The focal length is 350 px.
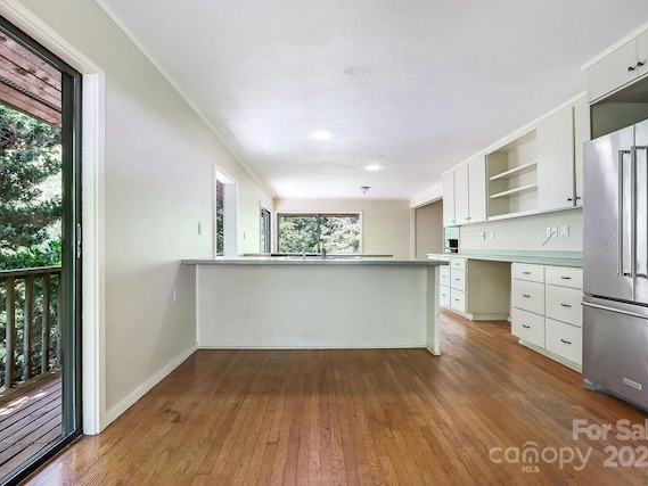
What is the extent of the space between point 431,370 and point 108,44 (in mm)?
3237

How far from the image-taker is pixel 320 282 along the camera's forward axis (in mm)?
3600

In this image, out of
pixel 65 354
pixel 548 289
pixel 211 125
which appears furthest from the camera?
pixel 211 125

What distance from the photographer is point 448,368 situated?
117 inches

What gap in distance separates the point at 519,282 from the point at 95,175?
12.5ft

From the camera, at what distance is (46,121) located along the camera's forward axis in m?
1.97

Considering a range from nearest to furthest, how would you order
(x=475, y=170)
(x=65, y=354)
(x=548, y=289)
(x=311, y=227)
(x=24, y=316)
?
(x=65, y=354)
(x=24, y=316)
(x=548, y=289)
(x=475, y=170)
(x=311, y=227)

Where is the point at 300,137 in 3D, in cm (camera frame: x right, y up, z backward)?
(-29, 128, -419)

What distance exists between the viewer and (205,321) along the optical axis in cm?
360

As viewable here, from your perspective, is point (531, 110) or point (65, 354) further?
point (531, 110)

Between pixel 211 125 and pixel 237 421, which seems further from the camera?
pixel 211 125

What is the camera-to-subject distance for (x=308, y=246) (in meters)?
9.52

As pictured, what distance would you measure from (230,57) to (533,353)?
3.74 m

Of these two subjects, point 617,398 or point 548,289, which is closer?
point 617,398

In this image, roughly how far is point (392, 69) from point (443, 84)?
52 cm

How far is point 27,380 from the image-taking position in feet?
7.83

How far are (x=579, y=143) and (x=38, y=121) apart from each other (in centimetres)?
404

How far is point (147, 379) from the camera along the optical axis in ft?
8.24

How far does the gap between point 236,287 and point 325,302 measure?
0.93 m

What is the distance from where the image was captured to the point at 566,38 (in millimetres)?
2234

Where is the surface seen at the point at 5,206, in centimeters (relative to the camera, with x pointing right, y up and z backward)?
(-161, 18, -177)

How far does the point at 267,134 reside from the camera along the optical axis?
4109mm

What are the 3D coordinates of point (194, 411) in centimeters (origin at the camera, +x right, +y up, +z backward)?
(-82, -107, -220)
